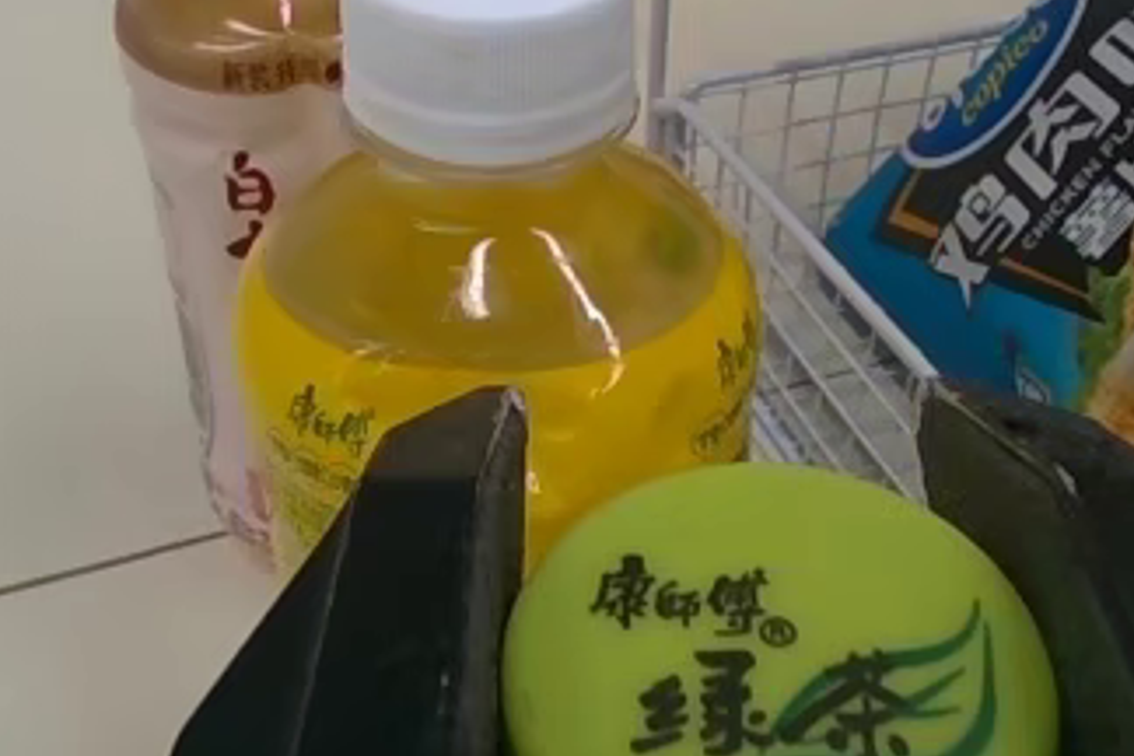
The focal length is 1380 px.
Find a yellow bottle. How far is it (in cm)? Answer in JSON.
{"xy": [488, 243], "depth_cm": 14.2}
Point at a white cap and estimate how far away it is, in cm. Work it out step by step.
Pixel: (488, 5)
Edge pixels: (344, 33), (631, 33)
Span in pixels = 631 − 344 = 287 px
Real span ≈ 2.9 cm
Distance from the camera = focal length × real span ÷ span in pixels = 1380 × 2.9 ÷ 287 = 13.9 cm
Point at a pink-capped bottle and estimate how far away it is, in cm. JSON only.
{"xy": [225, 22], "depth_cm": 20.2}
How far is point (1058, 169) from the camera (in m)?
0.25
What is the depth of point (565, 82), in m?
0.13
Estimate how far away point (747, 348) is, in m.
0.16
